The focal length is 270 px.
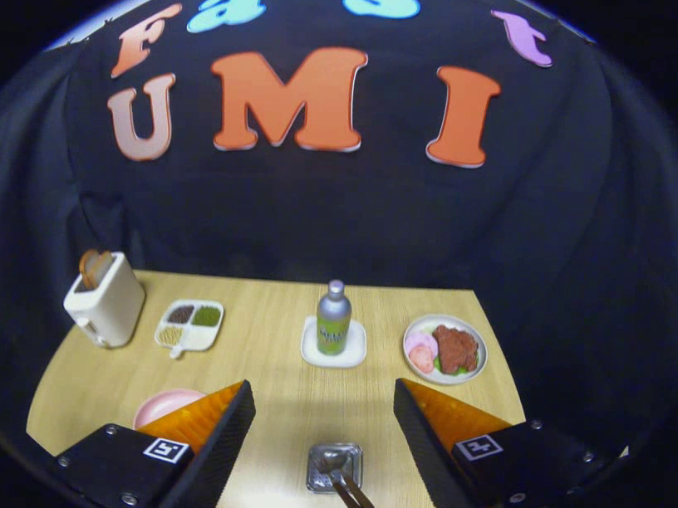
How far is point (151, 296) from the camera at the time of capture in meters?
0.61

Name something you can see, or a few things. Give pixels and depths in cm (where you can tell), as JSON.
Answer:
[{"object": "wire cutlery holder", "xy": [334, 466]}, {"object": "bench", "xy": [268, 331], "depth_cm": 56.5}, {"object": "divided dish", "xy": [190, 325], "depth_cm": 53.0}, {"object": "bottle", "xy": [333, 318], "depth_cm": 43.6}, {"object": "toaster", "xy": [105, 307], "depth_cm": 40.7}, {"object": "pink plate", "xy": [165, 404], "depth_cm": 34.5}]

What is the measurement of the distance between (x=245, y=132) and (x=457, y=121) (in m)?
0.46

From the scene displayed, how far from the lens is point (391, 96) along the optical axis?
1.527 ft

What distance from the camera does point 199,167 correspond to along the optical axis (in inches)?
22.95

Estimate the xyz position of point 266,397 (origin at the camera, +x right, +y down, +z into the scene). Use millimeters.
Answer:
(-130, 296, 417)

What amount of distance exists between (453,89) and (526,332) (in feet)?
3.07

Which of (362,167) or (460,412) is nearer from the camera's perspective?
(460,412)

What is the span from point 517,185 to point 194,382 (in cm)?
89.0

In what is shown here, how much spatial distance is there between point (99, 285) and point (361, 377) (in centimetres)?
60.2

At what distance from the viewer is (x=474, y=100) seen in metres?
0.44

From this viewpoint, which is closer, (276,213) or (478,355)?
(478,355)

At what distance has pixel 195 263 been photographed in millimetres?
778

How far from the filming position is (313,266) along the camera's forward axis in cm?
75.2

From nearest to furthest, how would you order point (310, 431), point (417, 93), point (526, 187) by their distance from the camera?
point (310, 431) → point (417, 93) → point (526, 187)

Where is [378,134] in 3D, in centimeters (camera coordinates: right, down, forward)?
(8.6, -29.1, 52.3)

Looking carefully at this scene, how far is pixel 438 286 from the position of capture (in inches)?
30.51

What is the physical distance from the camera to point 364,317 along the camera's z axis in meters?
0.63
